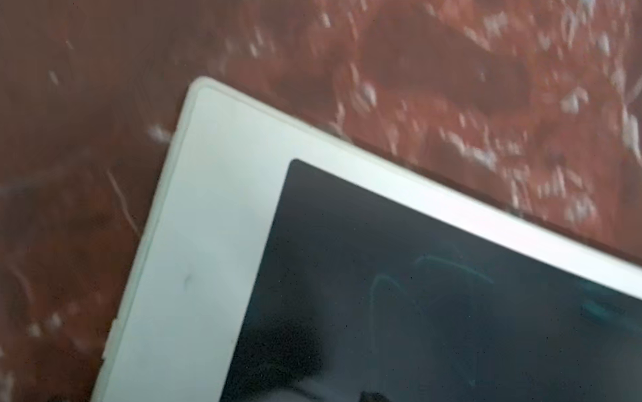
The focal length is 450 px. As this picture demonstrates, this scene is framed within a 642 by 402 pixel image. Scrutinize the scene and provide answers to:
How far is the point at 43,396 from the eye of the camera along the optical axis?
0.09 meters

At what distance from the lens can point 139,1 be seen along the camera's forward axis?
8.9cm

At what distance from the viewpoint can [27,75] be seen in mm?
81

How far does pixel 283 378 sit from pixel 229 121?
0.06 m

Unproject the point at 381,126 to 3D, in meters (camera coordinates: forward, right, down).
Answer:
(0.120, 0.014, -0.018)

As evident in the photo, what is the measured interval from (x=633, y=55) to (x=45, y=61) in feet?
0.55

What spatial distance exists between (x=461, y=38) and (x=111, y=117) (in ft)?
0.31

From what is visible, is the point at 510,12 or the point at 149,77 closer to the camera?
the point at 149,77

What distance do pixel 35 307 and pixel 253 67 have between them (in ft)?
0.23

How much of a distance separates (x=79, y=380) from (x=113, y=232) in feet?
0.10

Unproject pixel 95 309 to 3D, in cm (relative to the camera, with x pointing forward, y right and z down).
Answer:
(9.2, -5.0, 2.3)

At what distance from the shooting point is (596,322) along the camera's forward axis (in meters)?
0.16

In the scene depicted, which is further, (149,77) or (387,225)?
(387,225)

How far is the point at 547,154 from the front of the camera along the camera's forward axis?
0.14m

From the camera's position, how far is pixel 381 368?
124 millimetres

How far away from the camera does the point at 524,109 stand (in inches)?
5.52

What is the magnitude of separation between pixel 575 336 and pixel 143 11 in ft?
0.48

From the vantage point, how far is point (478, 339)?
0.450 feet

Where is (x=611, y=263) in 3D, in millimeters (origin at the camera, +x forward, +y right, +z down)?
(158, 82, 16)

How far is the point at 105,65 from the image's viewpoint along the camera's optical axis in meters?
0.09

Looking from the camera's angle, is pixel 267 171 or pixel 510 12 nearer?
pixel 267 171
